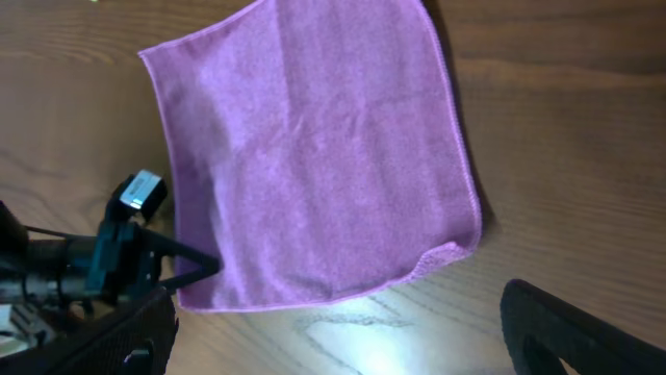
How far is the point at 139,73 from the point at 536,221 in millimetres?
475

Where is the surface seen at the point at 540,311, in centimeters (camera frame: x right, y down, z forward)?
(4.6, 2.7, 7.3)

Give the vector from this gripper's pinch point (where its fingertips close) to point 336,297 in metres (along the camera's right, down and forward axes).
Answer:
(0.006, 0.060, 0.193)

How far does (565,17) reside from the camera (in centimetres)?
21.6

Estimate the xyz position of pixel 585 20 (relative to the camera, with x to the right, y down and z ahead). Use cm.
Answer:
(16.1, -10.4, 21.1)

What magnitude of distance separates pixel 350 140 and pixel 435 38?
102 mm

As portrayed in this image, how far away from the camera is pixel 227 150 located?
1.167 ft

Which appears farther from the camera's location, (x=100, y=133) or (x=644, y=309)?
(x=100, y=133)

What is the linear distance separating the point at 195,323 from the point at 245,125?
0.225 m

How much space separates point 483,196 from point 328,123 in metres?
0.140

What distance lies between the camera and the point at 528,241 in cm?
22.1

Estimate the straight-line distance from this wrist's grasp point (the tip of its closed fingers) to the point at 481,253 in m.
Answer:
0.176

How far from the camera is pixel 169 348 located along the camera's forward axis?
95 millimetres

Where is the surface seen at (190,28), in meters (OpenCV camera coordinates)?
(-0.163, -0.185, 0.394)

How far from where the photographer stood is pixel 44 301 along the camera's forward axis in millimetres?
294

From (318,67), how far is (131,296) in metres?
0.265

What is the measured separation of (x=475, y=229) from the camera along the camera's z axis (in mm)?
237

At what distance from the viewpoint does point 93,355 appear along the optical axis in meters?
0.068

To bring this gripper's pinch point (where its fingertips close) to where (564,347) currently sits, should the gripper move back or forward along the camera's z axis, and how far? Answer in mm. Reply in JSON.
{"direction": "back", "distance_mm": 30}

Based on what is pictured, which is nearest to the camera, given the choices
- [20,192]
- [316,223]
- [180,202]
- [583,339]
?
[583,339]

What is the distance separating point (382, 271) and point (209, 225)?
19.4 centimetres

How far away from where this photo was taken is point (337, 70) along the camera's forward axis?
0.970ft

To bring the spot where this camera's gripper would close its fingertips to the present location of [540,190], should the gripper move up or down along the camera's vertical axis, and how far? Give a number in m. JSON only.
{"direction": "up", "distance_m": 0.032}

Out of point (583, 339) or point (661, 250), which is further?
point (661, 250)

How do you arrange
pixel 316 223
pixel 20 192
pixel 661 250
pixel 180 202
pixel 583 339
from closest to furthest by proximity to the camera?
pixel 583 339, pixel 661 250, pixel 316 223, pixel 180 202, pixel 20 192

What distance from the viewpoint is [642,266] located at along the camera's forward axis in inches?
7.61

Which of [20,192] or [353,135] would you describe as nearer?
[353,135]
